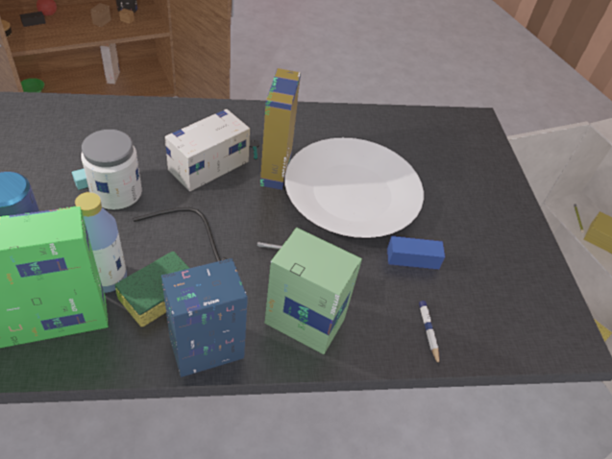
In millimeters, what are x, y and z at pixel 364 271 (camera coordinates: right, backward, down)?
(92, -905, 65)

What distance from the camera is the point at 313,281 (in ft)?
2.302

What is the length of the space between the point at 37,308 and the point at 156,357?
0.161 m

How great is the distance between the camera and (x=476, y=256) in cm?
95.0

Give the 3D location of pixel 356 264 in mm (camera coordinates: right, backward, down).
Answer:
(64, -726, 44)

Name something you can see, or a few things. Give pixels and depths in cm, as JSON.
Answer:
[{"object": "block", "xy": [415, 253], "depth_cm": 90.0}, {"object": "pencil", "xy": [429, 329], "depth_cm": 83.6}, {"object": "box", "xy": [279, 127], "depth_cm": 90.1}, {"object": "plate", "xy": [354, 187], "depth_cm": 101.9}]

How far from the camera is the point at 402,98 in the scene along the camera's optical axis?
2.715m

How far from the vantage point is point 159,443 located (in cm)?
156.2

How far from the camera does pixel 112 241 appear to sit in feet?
2.515

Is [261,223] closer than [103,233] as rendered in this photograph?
No

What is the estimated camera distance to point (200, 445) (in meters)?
1.570

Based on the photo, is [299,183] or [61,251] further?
[299,183]

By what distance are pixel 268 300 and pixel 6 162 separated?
0.536 metres

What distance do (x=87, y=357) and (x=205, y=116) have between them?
527 millimetres

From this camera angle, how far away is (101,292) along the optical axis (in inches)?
30.40

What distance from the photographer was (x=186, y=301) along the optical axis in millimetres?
661

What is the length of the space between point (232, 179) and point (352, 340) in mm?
362

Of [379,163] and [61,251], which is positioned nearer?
[61,251]
